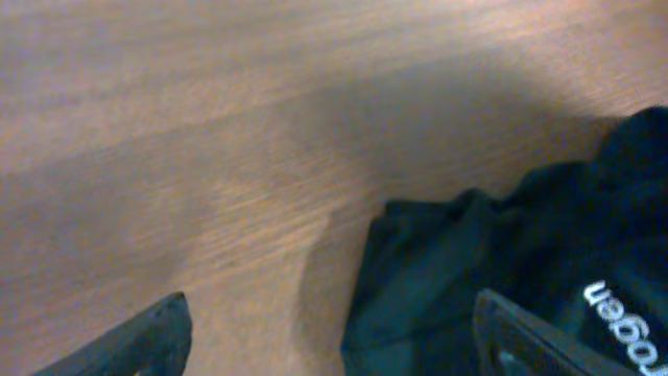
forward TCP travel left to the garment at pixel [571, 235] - 90 mm
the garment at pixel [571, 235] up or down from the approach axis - down
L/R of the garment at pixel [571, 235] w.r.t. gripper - right
